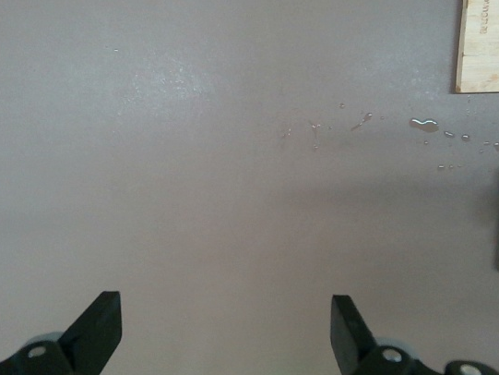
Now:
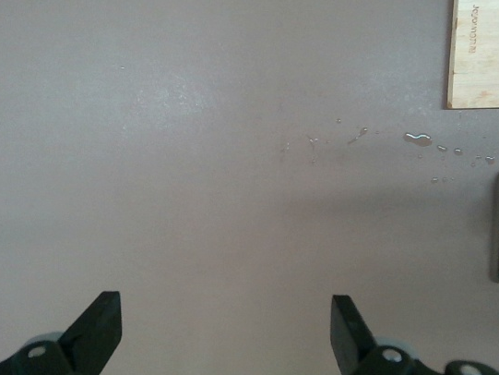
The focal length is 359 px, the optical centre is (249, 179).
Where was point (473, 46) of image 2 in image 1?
[484, 26]
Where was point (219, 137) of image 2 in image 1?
[217, 123]
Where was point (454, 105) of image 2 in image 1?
[463, 89]
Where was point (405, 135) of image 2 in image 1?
[411, 120]
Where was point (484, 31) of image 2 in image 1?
[497, 10]
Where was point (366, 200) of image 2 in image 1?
[370, 188]
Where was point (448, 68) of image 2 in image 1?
[458, 50]
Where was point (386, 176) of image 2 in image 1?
[390, 164]
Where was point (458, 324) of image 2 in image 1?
[462, 314]
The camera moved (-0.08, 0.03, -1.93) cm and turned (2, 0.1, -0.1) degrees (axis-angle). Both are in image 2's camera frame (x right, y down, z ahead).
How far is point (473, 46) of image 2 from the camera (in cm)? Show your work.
In image 1: (484, 26)
Lens distortion: small
With the camera's turn undone = (484, 26) rotated by (-2, -0.1, 0.1) degrees = (480, 41)
Disparity in x = 480 - 473 = 7 px, too small to triangulate
Depth ≈ 55.5 cm
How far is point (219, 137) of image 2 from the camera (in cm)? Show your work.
In image 1: (217, 123)
Lens distortion: small
With the camera's turn undone = (217, 123) rotated by (-2, -0.1, 0.1) degrees = (217, 136)
Disparity in x = 217 - 219 = -2 px, too small to triangulate
Depth ≈ 59.0 cm
